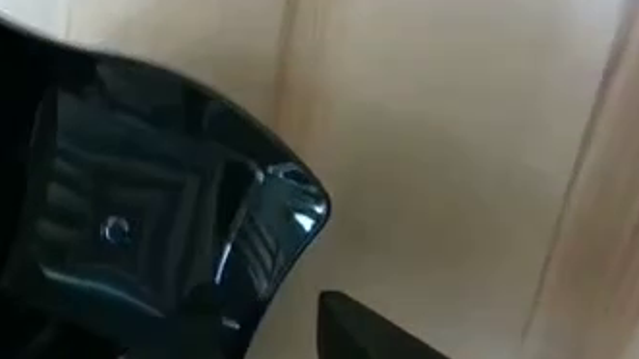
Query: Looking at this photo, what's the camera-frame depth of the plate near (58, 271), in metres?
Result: Somewhere near 0.137 m.
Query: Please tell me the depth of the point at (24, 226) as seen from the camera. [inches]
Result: 5.4 in or so.
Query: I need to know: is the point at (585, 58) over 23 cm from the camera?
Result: No
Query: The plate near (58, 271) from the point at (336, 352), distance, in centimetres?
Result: Close to 7.8 cm.
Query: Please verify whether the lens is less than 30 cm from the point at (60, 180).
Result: Yes
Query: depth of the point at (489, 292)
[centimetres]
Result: Somewhere near 14.8 cm.
